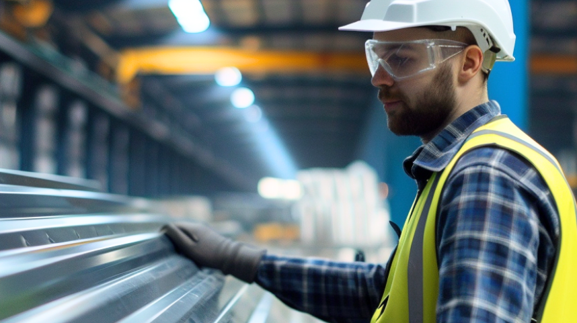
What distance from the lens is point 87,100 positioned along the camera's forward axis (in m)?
9.93

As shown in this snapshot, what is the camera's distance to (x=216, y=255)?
198 cm

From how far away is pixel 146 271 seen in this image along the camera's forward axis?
5.29 ft

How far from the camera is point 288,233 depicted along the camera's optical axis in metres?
9.61

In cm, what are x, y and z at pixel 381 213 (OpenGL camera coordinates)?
(96, -54, -681)

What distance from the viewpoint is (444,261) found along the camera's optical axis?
114 cm

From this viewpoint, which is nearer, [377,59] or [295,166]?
[377,59]

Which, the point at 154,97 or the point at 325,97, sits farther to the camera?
the point at 325,97

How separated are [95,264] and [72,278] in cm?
15

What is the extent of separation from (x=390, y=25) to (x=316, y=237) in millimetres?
5487

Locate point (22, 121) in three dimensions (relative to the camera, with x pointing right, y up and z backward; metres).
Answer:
(-3.28, 0.49, -8.48)

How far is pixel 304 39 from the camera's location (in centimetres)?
1249

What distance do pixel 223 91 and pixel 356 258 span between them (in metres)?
14.9

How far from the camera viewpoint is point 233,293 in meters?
2.03

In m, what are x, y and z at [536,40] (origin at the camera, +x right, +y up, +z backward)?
(4.58, 2.23, -12.17)

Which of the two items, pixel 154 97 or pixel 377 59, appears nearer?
pixel 377 59

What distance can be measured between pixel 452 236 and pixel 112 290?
0.67 meters

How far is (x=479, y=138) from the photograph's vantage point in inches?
49.9

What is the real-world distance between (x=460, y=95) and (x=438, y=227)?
392mm

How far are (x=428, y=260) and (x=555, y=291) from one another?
0.78 ft

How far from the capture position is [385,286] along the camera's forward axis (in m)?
1.59

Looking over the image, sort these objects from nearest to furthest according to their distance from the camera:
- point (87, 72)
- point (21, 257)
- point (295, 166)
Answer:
1. point (21, 257)
2. point (87, 72)
3. point (295, 166)

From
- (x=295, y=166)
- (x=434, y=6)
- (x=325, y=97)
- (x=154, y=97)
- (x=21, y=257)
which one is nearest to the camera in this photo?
(x=21, y=257)
